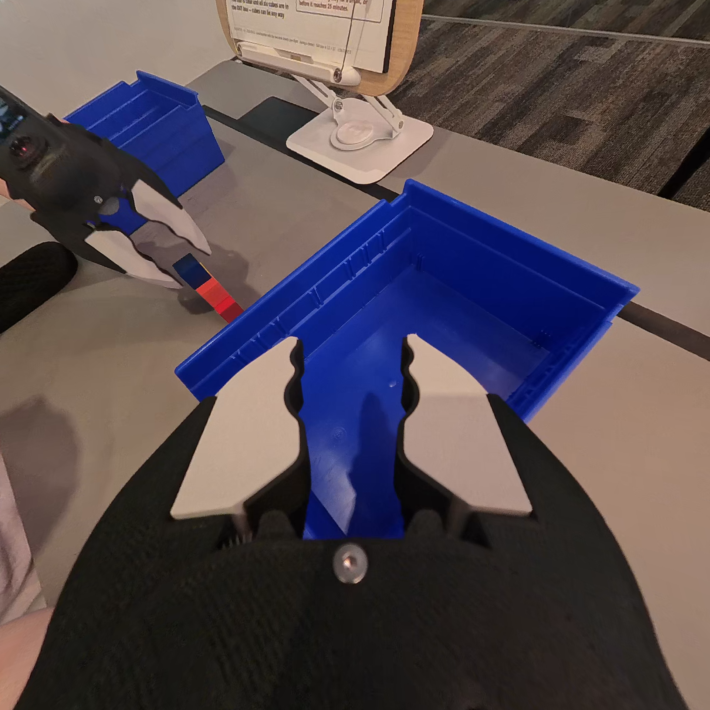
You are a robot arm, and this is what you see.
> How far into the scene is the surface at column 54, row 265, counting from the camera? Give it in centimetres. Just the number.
47.4
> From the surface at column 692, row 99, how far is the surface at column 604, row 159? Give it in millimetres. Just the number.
568
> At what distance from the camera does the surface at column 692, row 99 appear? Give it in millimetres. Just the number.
1397
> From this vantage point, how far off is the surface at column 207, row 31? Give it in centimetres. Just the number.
229.1
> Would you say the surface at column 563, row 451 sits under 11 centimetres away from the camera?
no
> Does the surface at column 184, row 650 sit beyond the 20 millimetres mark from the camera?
yes
